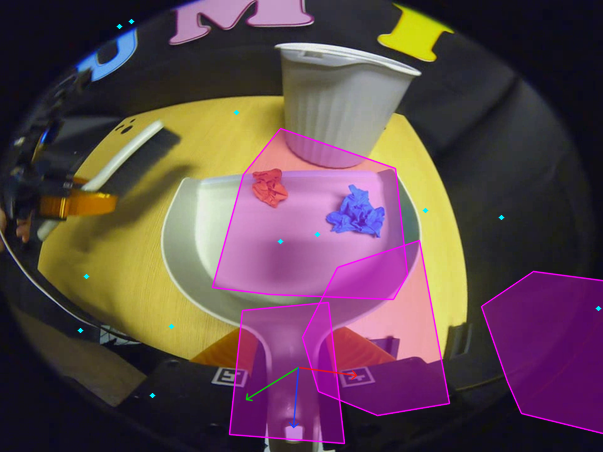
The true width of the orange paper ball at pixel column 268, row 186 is 2.8 cm.
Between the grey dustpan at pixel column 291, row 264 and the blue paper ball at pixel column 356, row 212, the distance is 7.6 cm.
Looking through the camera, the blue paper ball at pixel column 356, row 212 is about 17.0 cm away.
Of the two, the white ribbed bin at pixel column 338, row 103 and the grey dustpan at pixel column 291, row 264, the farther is the white ribbed bin.
